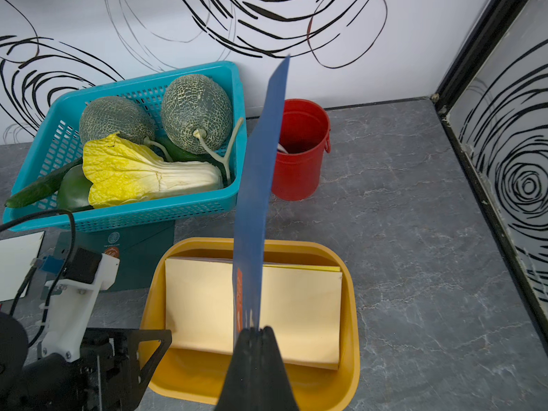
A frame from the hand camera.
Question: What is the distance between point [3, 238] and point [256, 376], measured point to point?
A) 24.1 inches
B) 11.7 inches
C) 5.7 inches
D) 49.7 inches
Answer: A)

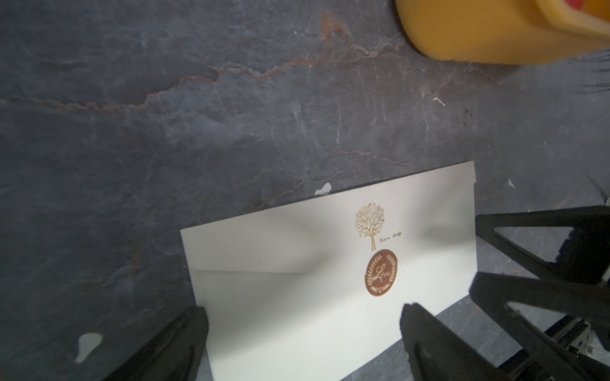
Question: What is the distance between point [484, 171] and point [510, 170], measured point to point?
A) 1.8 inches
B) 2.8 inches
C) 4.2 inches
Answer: A)

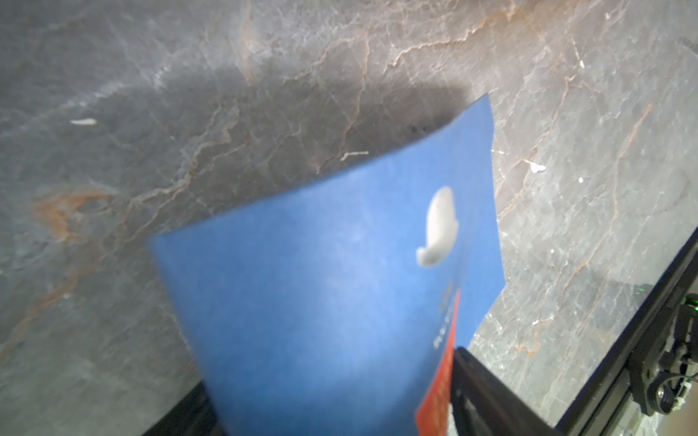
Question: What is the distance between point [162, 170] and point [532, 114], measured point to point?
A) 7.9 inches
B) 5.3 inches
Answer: A)

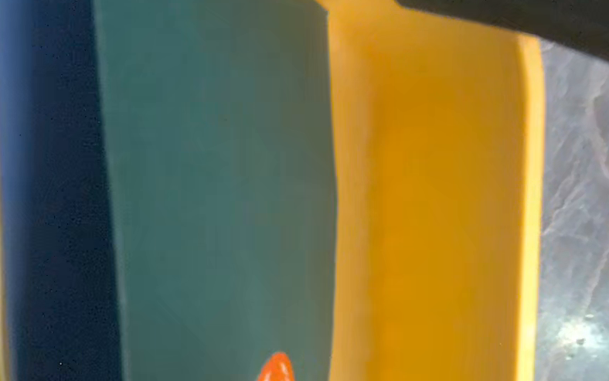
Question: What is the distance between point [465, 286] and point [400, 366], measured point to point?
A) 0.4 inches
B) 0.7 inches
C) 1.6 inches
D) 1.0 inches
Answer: C)

